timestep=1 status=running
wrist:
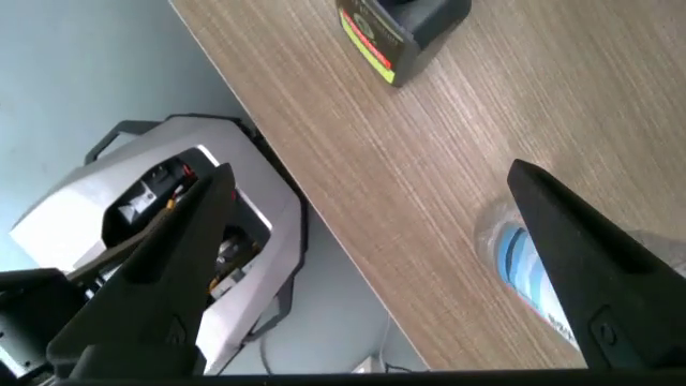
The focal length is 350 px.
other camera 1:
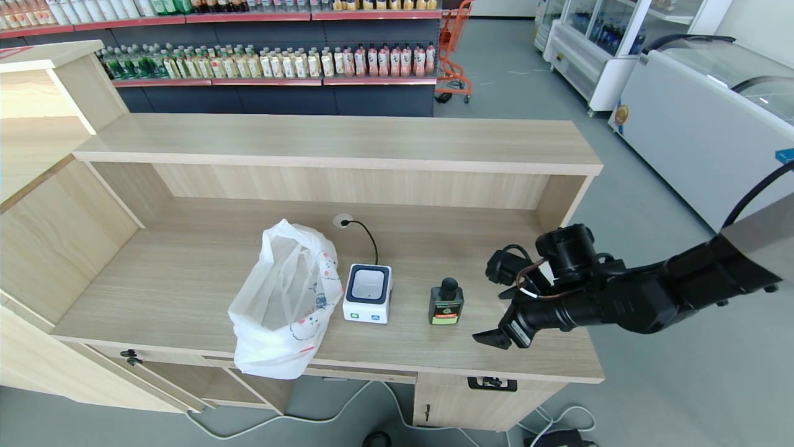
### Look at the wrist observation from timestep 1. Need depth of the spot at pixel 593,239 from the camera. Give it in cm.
8.2 centimeters

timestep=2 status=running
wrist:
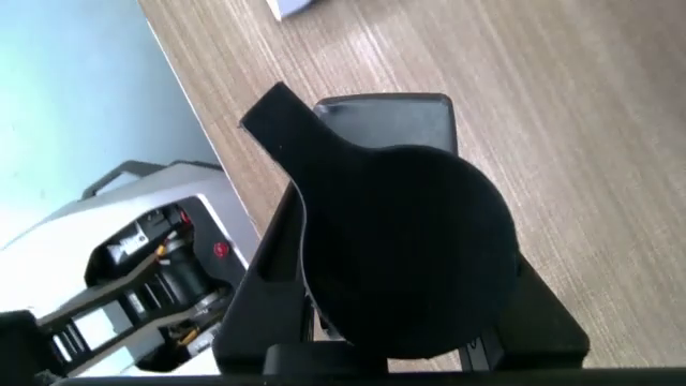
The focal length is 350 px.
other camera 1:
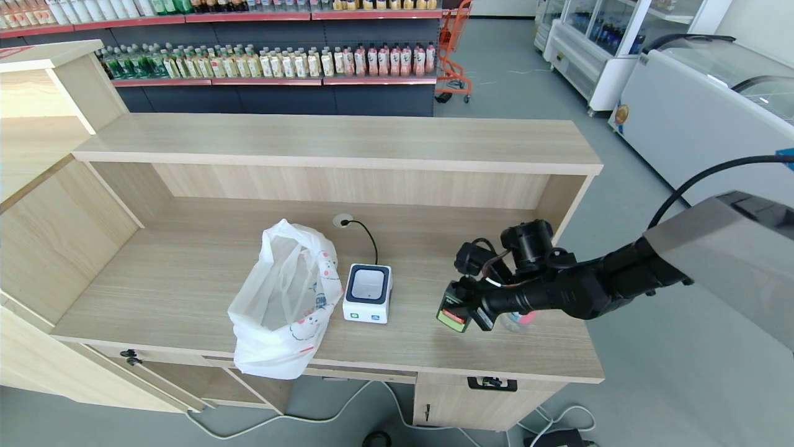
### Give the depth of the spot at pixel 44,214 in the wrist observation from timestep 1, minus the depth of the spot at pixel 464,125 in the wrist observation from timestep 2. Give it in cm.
56.0 centimeters

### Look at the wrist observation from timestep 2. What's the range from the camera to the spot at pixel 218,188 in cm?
75.1 centimeters

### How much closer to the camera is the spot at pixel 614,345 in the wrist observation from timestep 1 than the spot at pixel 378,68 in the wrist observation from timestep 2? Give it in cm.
15.4 centimeters

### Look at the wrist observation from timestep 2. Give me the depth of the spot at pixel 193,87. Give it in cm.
23.5 centimeters

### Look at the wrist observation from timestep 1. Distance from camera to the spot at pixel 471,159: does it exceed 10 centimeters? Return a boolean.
True

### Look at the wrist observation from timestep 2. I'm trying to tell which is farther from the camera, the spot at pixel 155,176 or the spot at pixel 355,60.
The spot at pixel 155,176

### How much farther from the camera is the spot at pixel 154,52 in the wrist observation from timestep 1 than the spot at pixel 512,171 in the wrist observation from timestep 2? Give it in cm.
75.5 centimeters

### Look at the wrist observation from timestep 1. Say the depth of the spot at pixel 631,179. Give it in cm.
22.5 centimeters

